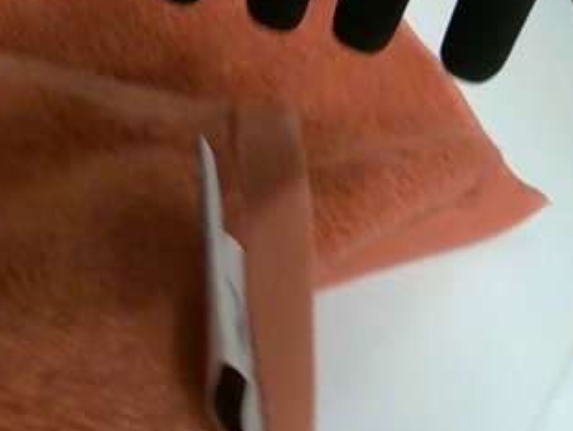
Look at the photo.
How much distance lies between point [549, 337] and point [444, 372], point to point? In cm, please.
8.2 cm
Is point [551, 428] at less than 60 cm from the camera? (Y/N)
Y
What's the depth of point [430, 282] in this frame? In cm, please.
27.2 cm
